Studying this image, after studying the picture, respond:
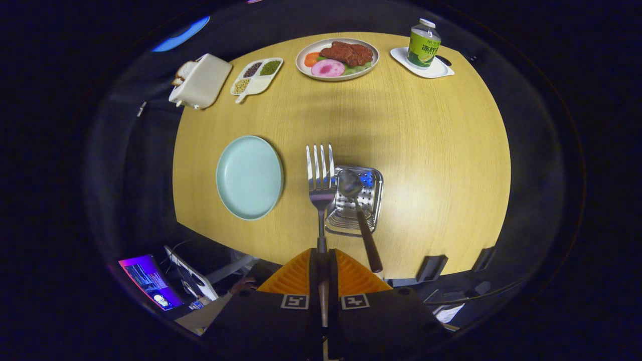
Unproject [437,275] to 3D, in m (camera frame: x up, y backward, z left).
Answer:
(-0.218, -0.241, -0.244)

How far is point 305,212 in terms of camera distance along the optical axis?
33.1cm

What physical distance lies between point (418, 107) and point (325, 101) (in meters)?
0.191

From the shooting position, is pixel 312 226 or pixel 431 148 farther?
pixel 312 226

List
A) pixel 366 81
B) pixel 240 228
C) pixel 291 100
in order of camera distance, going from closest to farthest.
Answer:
pixel 366 81 → pixel 291 100 → pixel 240 228

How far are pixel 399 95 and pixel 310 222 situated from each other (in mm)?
353

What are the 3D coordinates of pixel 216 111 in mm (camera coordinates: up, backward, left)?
(273, -378, 337)

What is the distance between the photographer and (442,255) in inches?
9.91

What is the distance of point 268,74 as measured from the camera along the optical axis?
31.3cm

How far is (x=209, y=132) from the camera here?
0.388m

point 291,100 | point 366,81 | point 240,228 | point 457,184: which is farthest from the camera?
point 240,228

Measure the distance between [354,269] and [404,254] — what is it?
0.824 ft

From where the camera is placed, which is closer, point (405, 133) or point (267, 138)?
point (405, 133)

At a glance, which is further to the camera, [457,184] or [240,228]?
[240,228]

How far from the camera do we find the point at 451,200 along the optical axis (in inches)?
9.75

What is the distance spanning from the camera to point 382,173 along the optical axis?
284 mm

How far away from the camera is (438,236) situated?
25.8cm

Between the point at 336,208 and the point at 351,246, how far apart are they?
10.4 centimetres

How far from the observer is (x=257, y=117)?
34.1 centimetres

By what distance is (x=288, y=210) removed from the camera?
0.341 meters

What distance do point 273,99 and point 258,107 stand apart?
4.6cm

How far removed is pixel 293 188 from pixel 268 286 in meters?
0.266

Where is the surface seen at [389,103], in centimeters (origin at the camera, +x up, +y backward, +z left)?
(18.8, -26.6, -12.7)
